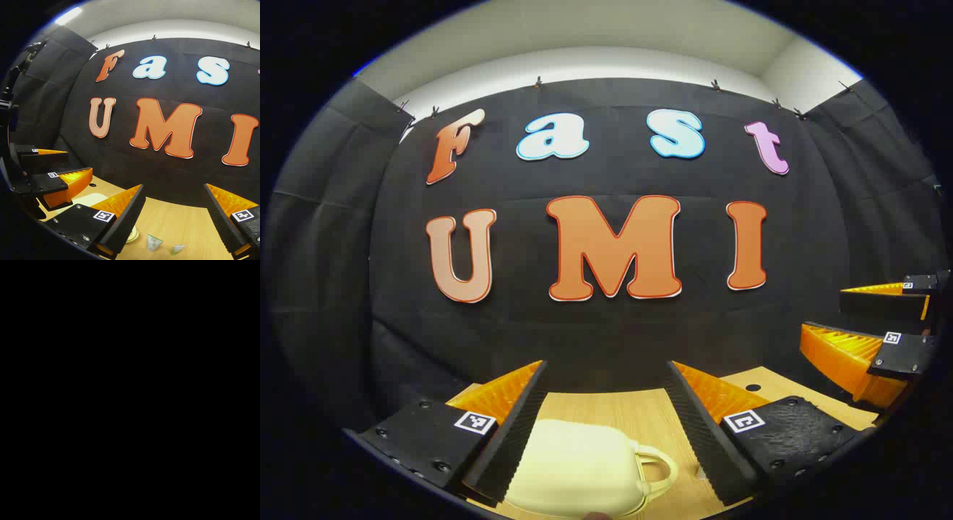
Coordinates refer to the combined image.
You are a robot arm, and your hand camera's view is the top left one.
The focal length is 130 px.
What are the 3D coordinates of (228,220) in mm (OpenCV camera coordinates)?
(60, 71, 42)

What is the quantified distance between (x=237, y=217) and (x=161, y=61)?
793 mm

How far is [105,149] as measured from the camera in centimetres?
78.8

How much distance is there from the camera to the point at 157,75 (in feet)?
2.068

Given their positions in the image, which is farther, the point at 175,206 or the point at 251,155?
the point at 175,206

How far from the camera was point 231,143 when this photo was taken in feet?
1.355

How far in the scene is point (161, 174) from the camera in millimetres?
586

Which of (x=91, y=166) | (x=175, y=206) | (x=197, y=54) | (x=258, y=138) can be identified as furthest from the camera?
(x=91, y=166)

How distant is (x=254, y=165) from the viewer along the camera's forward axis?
0.341 meters

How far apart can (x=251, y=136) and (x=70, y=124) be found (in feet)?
3.905

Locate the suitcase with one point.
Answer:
[81, 200]

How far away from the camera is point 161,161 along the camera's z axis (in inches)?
23.02

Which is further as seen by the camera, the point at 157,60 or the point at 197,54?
the point at 157,60

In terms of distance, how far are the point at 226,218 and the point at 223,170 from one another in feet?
1.744

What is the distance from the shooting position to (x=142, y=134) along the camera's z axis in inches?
25.16

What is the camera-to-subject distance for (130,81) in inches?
28.31

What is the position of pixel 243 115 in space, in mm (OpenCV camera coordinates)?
(485, -89, 385)

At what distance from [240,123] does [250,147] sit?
0.136 metres
